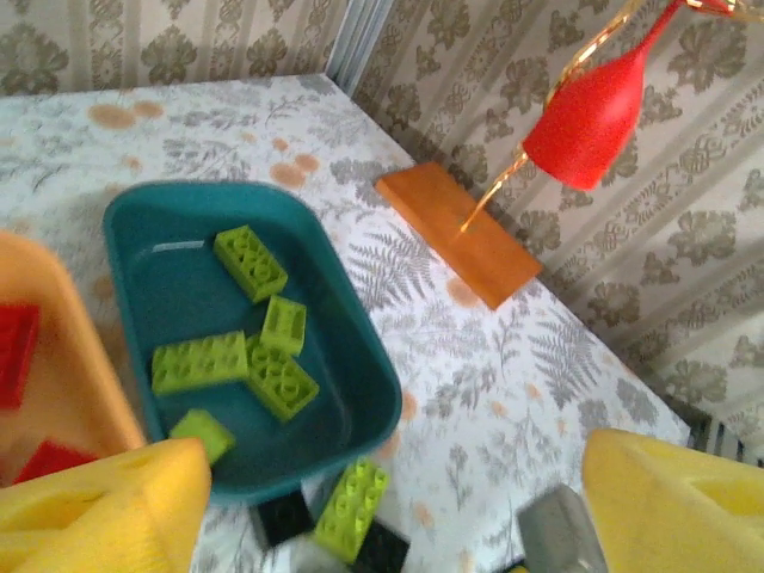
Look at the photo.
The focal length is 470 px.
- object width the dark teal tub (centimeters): 16.3
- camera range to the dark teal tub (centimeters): 37.1
